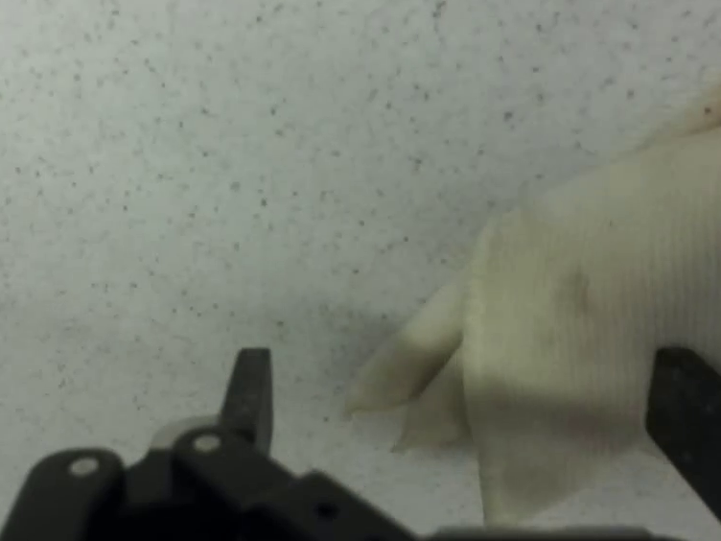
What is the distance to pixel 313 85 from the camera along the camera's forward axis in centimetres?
19.2

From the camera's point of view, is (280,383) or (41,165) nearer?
(41,165)

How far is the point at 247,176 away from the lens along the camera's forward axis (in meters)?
0.211

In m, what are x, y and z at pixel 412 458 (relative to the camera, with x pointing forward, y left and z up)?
(0.272, -0.020, -0.073)

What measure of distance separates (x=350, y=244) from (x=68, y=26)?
0.344ft

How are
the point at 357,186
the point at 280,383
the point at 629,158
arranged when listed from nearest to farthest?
the point at 629,158, the point at 357,186, the point at 280,383

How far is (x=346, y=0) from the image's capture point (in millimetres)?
181

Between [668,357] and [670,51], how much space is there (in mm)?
75

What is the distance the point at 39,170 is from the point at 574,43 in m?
0.169

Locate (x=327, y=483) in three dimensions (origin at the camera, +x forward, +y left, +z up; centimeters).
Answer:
(9.7, 0.5, -3.0)

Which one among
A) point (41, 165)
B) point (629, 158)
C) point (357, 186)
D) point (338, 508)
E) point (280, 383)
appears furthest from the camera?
point (280, 383)

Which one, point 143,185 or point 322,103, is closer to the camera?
point 322,103

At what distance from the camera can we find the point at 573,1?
0.174m

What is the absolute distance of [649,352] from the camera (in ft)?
0.602

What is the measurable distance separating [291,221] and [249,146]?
26 mm

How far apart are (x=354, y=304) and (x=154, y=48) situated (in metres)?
0.100

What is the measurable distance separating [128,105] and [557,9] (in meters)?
0.123

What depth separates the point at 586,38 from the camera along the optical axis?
17.8 centimetres

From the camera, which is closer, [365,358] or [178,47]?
[178,47]

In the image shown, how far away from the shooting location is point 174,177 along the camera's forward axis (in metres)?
0.218

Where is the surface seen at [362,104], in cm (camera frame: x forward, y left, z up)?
(19.2, 0.0, 4.5)

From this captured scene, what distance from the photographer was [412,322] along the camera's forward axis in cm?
22.9

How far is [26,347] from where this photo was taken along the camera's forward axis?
0.895 feet
